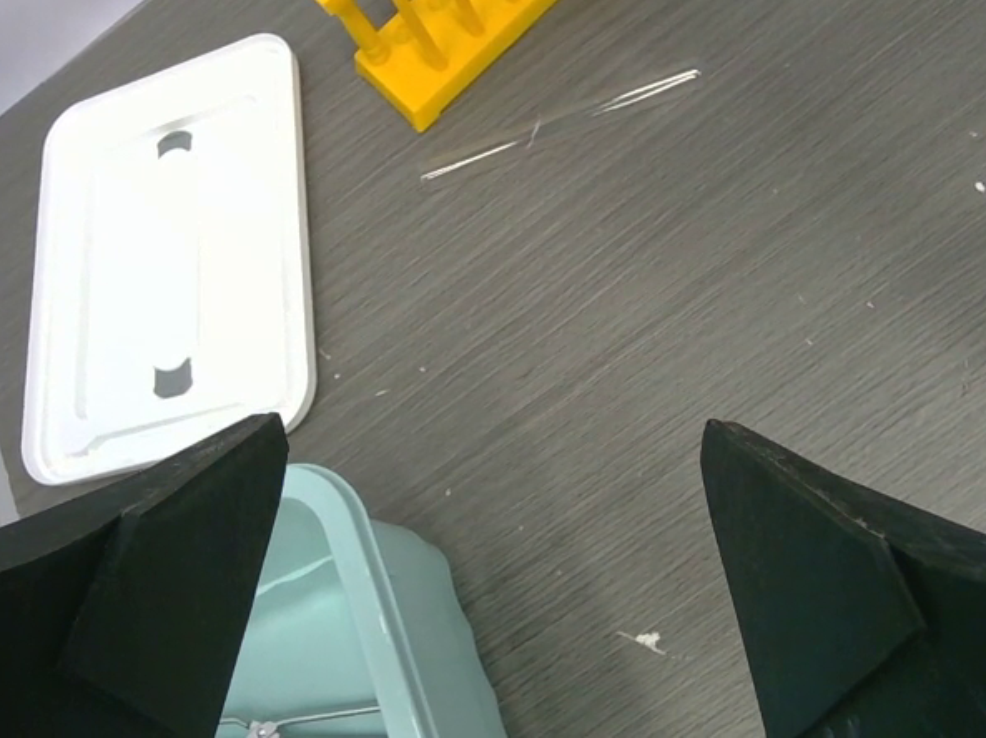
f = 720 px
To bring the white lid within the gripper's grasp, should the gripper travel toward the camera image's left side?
yes

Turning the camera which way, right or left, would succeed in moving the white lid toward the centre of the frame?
left

